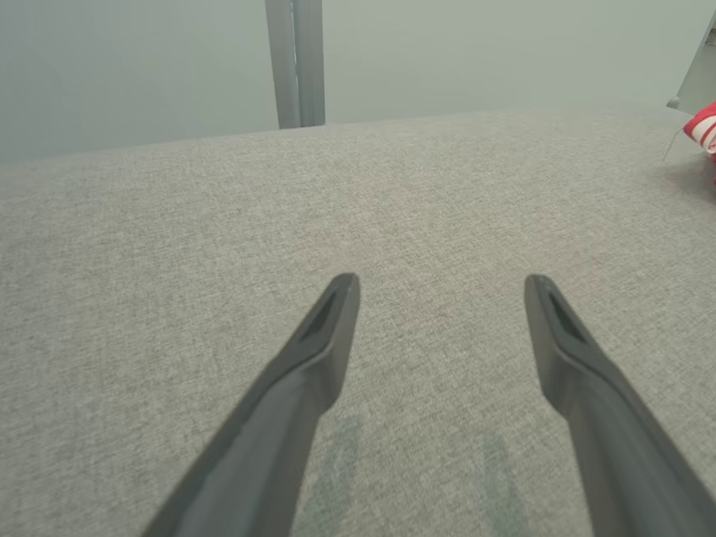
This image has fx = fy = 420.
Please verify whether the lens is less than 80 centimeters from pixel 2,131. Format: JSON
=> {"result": true}
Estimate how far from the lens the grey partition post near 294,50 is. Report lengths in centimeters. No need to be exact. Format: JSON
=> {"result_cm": 59}
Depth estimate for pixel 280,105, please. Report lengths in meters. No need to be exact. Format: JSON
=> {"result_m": 0.63}
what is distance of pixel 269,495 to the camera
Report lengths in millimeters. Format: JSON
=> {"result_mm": 66}
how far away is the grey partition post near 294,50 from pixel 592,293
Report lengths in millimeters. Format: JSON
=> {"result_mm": 553}
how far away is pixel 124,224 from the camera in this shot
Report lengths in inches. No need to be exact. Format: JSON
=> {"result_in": 9}
